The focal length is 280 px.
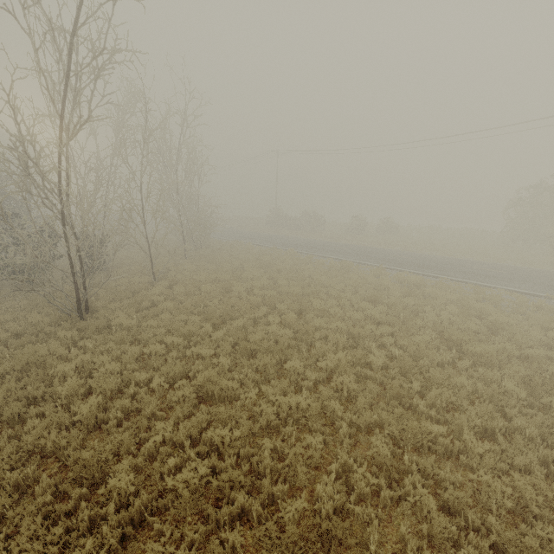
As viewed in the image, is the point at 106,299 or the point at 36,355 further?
the point at 106,299

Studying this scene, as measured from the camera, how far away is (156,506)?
4.56 metres

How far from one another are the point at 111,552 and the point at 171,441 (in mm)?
1811

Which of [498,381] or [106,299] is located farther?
[106,299]

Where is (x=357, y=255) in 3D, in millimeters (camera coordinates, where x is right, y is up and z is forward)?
(6729, 1763, 23031)

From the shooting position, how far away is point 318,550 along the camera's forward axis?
3.63 metres

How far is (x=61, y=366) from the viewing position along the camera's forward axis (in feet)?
24.0

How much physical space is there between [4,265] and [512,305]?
80.5 ft

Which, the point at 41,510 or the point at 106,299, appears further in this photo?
the point at 106,299

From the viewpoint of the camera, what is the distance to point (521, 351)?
872 cm

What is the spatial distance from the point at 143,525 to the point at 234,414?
2.38 m

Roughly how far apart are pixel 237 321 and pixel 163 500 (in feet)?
19.9

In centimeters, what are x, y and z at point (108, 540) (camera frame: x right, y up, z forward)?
(-238, -373, 392)

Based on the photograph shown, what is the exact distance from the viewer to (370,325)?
10203 mm

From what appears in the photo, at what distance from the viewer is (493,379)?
7.33 meters

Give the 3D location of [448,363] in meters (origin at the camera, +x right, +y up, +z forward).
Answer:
(5.24, -2.63, 8.45)

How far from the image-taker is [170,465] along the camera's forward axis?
500cm

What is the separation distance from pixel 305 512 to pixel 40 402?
22.1ft

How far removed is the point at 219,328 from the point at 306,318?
343cm

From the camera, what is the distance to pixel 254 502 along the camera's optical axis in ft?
15.2

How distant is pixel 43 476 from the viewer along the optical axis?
482cm

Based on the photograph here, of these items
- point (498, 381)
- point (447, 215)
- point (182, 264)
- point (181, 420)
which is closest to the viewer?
point (181, 420)

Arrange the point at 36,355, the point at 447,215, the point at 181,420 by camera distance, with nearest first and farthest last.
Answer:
the point at 181,420 → the point at 36,355 → the point at 447,215
